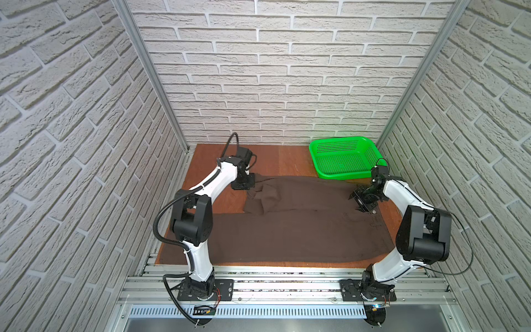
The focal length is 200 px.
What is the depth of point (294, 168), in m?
1.15
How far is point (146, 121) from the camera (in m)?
0.89
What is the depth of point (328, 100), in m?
1.04
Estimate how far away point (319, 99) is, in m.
1.04
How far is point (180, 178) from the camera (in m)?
1.11
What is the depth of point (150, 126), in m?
0.91
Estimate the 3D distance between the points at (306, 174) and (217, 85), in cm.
65.5
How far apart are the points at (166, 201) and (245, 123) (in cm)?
59.7
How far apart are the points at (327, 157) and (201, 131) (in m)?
0.77
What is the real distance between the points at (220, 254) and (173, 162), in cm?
59.9
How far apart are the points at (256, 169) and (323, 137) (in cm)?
46.4
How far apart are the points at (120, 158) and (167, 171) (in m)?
0.36
